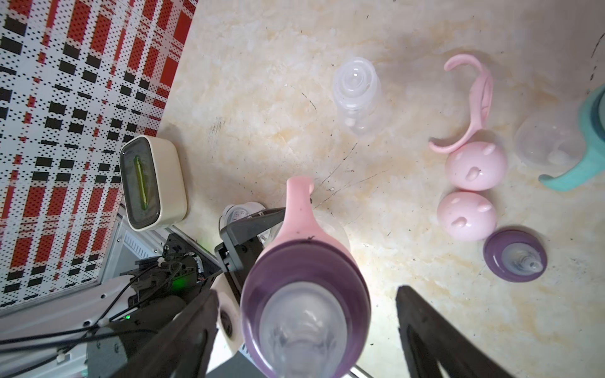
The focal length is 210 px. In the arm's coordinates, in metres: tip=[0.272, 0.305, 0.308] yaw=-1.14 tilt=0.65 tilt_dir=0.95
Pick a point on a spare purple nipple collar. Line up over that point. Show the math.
Spare purple nipple collar: pixel (514, 259)
Where the gripper would land: (366, 233)
Offset right in the image: about 0.192 m
Offset up in the image: about -0.021 m
Image right, in the arm's axes = (cos(yaw), sin(yaw)) = (cos(-1.14), sin(-1.14)) = (0.418, -0.909)
Image up, in the arm's axes = (-sin(yaw), cos(yaw)) = (0.909, 0.418)
Move = offset right * image right + offset up * image up = 0.192 * (0.418, -0.909) + (-0.021) * (0.909, 0.418) = (0.061, -0.183) m
Goal = tip + move = (0.272, 0.305) + (0.061, -0.183) = (0.333, 0.122) m
Length of the move = sqrt(0.061^2 + (-0.183)^2) = 0.193 m
Lined up to begin with (within 0.02 m)? 0.193 >= 0.02, so no
